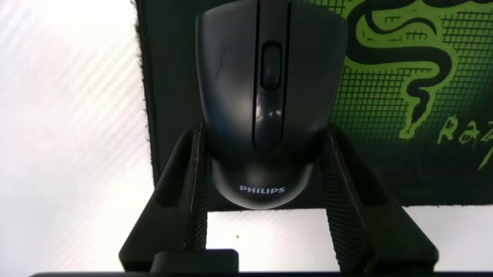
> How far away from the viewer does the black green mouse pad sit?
14.8 cm
